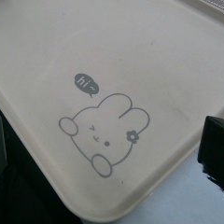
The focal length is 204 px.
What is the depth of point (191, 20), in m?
0.247
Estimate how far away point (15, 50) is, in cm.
24.4
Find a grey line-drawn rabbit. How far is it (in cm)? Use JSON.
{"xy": [104, 134], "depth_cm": 18.5}
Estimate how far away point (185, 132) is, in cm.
18.0
